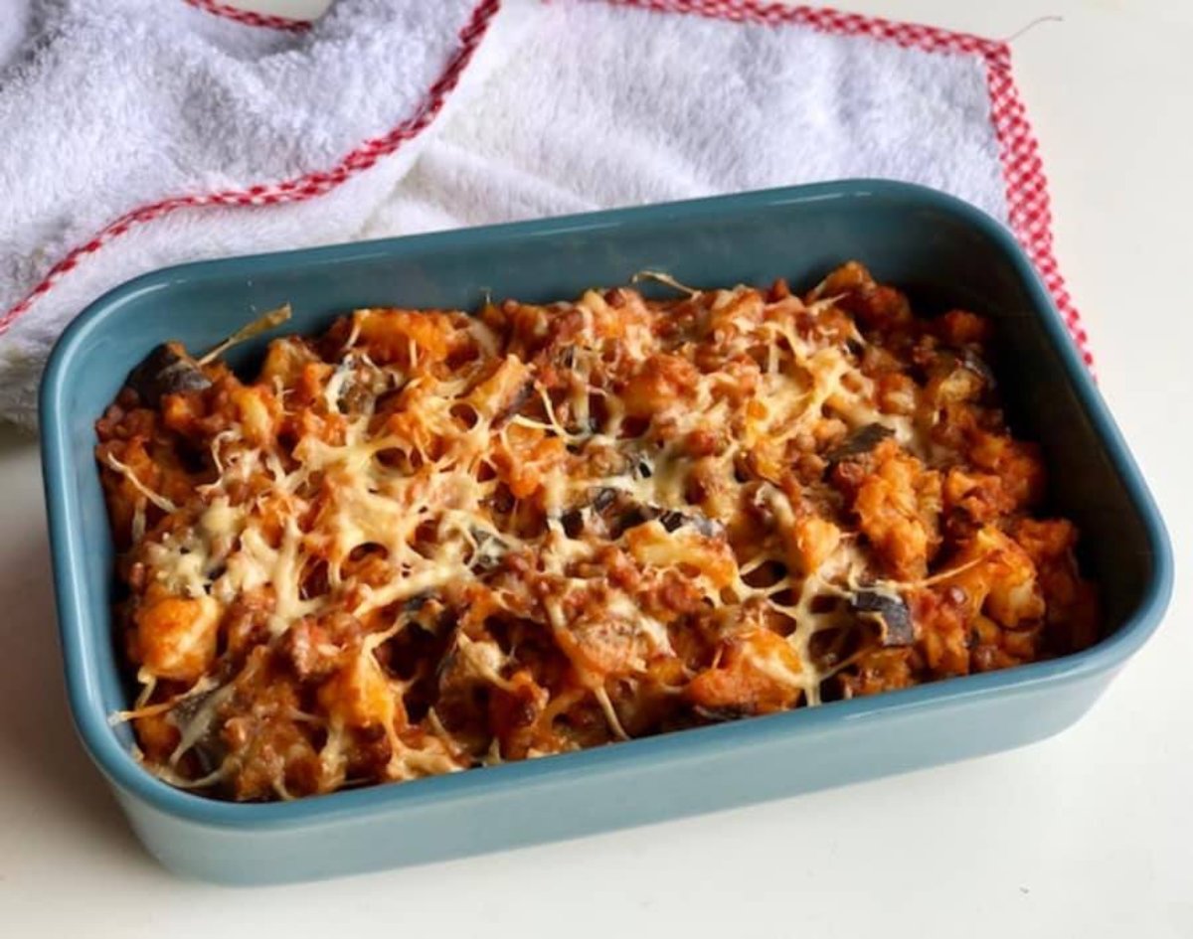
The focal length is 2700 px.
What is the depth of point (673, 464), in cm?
65.7
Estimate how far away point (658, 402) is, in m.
0.664
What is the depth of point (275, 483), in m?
0.644
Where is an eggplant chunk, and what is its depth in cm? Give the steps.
Position in the image: (166, 375)
Edges: (126, 384), (198, 366)
Apparent size = √((198 − 126)² + (384 − 366)²) = 74 px
Real size ≈ 1.8 cm
Distance = focal length × real size / apparent size = 2700 × 1.8 / 74 = 65.7 cm
